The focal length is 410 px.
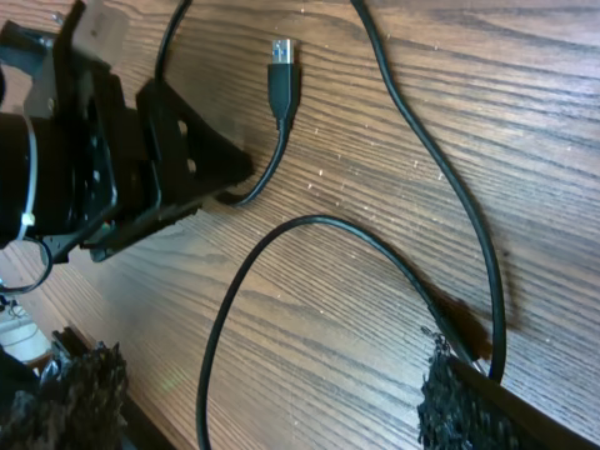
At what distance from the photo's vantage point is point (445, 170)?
18.2 cm

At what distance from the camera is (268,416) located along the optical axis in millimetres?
279

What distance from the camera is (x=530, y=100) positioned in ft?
0.528

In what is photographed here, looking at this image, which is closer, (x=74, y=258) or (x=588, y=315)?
(x=588, y=315)

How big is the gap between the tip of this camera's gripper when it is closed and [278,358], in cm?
17.8

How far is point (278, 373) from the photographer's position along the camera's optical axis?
26.7cm

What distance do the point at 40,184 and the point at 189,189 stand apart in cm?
6.1

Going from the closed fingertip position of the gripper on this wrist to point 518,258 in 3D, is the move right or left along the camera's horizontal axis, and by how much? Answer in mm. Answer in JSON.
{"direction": "right", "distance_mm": 95}

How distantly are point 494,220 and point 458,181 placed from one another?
2.2 centimetres

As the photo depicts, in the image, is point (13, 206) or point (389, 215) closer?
point (13, 206)

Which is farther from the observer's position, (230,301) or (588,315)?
(230,301)

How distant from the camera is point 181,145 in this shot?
0.613 feet

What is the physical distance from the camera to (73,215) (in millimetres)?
178

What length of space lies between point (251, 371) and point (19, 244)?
45.6 cm

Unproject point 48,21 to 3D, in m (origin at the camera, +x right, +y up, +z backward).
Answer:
(-0.262, 0.212, -0.405)

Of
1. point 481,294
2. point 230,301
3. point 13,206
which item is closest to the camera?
point 13,206

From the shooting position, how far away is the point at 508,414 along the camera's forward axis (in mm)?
66

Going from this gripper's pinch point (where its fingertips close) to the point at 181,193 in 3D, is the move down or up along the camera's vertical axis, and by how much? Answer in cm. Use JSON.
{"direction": "up", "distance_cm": 4.9}

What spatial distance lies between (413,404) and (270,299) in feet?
0.336

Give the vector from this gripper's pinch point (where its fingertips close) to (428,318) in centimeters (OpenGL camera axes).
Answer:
(6.7, -1.0, -10.4)

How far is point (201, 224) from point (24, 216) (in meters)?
0.138

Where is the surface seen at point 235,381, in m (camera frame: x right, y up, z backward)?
(-0.047, -0.115, -0.296)

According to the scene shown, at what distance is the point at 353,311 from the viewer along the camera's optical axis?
0.225 m

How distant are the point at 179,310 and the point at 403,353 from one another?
0.628 ft

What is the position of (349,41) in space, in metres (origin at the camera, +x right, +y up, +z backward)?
(0.025, 0.092, -0.204)

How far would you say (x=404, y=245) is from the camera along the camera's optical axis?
7.91 inches

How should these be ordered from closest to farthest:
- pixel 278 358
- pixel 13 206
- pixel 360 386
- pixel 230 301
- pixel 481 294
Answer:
pixel 13 206 → pixel 481 294 → pixel 360 386 → pixel 278 358 → pixel 230 301
